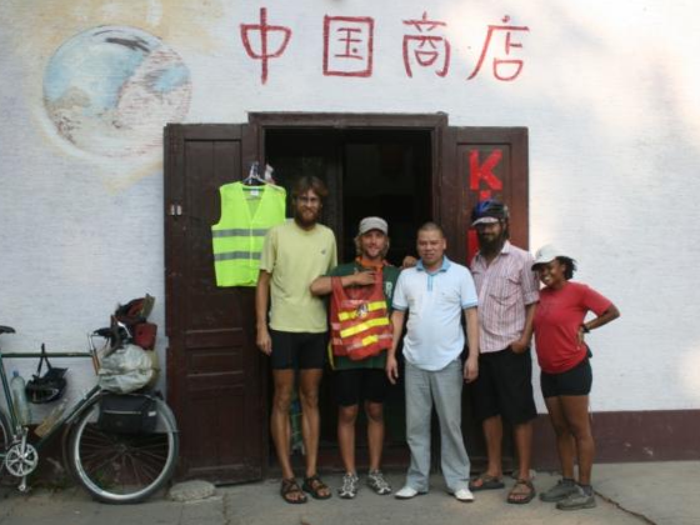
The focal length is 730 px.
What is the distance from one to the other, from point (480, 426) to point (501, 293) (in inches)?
42.9

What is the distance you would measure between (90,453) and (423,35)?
3.70m

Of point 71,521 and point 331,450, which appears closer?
point 71,521

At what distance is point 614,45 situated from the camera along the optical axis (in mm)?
5393

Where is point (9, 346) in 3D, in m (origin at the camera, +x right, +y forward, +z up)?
(-2.31, 5.00, -0.57)

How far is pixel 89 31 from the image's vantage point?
16.6ft

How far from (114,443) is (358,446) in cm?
171

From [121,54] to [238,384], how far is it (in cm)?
241

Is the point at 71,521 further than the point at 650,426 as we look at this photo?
No

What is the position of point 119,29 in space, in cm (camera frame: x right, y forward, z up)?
(-159, 508, 161)

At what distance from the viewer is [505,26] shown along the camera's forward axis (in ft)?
17.5

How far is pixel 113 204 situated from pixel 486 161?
2.64 metres

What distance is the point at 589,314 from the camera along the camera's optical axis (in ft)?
17.9

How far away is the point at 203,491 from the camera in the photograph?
482 cm

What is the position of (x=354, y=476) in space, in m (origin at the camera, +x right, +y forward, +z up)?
(0.03, 4.76, -1.40)

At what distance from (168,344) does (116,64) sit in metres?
1.96

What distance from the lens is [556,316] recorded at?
14.5ft

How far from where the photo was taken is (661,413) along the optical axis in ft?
17.6

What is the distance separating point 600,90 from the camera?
5391 mm

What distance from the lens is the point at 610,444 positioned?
5.35 metres
